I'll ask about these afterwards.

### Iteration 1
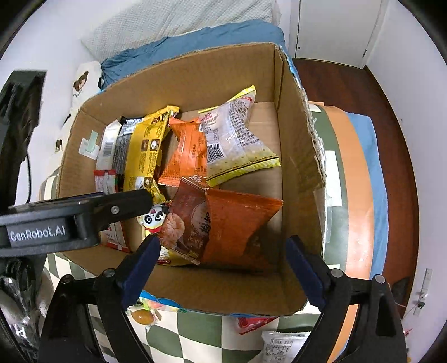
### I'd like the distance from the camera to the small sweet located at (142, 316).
about 22.3 cm


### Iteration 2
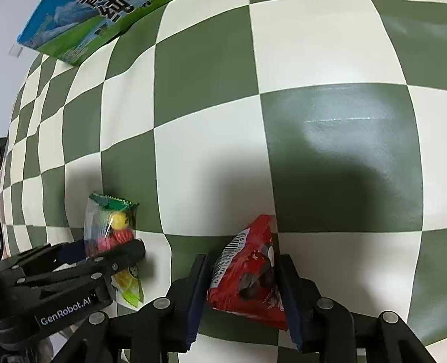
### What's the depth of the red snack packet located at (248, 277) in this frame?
about 8.6 cm

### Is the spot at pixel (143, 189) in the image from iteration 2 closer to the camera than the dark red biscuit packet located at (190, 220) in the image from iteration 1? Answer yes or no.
yes

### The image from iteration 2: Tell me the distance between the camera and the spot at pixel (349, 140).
about 9.1 cm

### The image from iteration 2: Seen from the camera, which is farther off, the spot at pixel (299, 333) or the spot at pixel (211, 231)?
the spot at pixel (211, 231)

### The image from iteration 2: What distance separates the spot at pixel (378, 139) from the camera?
about 8.4 cm

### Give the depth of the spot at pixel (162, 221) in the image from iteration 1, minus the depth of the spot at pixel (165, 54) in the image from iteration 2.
5.3 cm

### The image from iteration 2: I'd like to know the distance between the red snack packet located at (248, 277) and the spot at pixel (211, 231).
about 4.3 cm

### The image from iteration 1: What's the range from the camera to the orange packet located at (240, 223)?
about 16.7 cm

